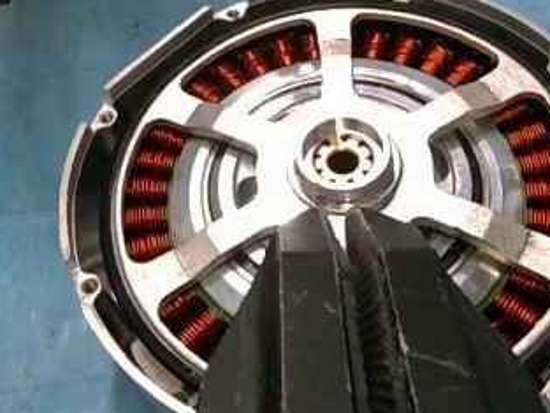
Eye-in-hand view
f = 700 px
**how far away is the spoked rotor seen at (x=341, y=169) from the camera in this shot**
0.12 m

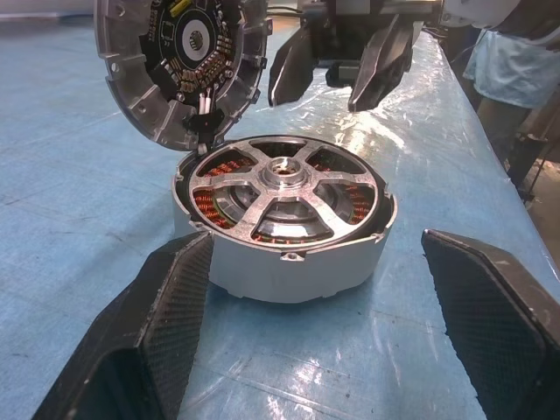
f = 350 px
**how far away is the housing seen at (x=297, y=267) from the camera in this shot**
0.12 m

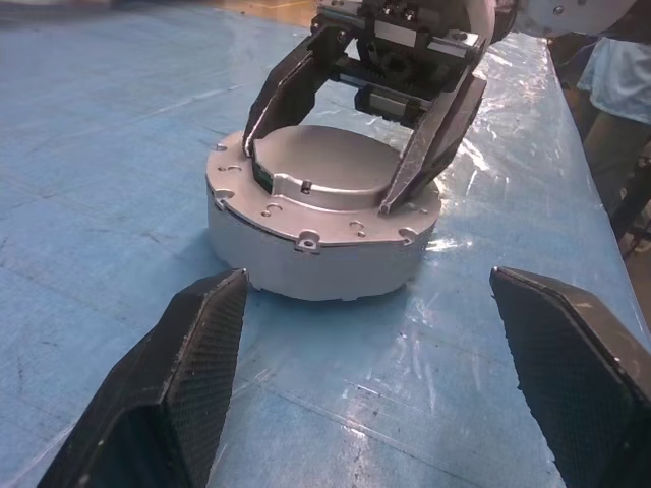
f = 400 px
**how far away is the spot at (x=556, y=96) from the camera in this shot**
0.51 m

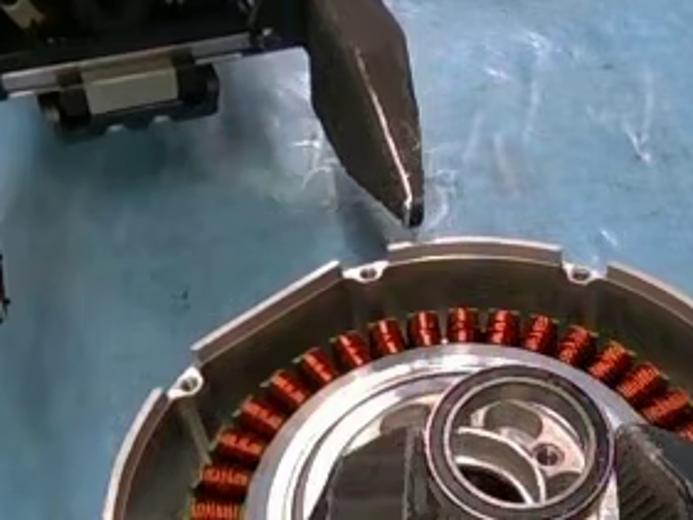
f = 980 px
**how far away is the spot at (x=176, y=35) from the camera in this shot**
0.22 m

